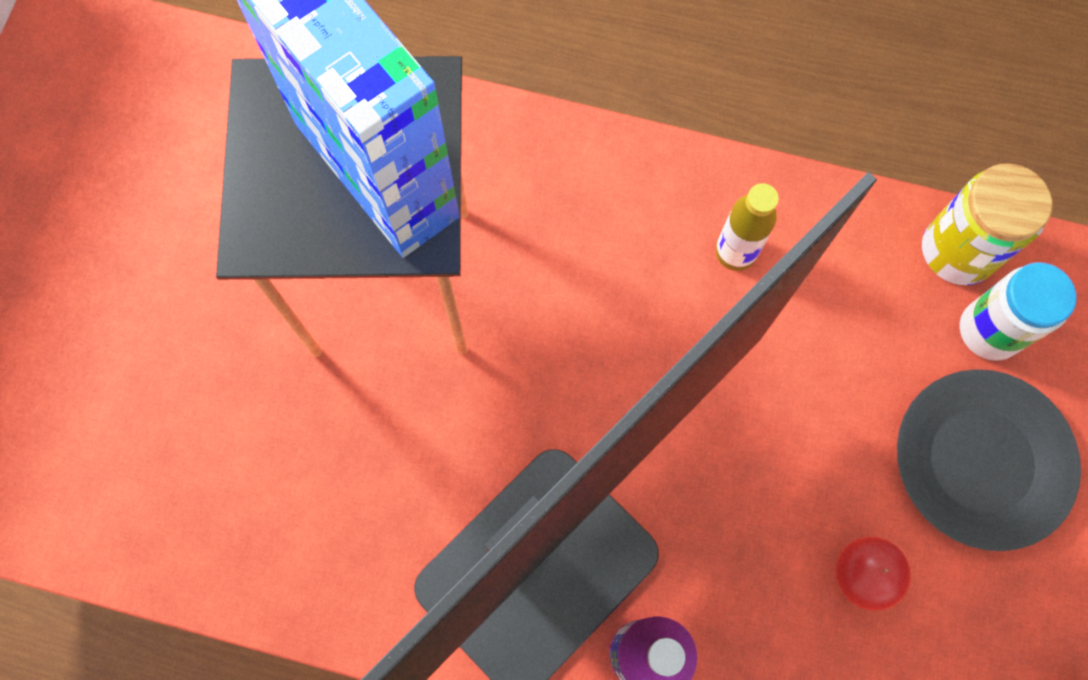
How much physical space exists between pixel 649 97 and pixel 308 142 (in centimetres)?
138.3

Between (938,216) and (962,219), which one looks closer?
(962,219)

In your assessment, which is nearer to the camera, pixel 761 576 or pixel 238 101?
pixel 238 101

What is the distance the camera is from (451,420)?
3.790ft

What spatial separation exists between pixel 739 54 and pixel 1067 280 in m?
1.273

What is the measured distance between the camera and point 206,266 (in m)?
1.203

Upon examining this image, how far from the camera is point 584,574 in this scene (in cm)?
110.1

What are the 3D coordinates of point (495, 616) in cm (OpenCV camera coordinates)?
(-4.9, 28.3, 108.9)

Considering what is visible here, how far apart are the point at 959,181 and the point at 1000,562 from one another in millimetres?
1211

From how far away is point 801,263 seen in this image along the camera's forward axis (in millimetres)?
710

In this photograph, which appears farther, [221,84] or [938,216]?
[221,84]

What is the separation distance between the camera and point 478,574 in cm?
61.7

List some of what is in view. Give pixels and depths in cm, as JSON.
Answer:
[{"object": "box", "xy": [362, 110], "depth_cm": 66.8}, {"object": "jar", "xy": [1018, 311], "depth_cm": 105.4}]

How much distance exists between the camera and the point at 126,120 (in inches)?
49.30

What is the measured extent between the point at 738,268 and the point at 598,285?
6.20 inches

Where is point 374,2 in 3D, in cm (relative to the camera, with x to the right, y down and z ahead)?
(-35.7, -71.1, 224.2)

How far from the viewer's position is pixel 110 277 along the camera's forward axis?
3.932ft

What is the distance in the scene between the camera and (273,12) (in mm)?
687
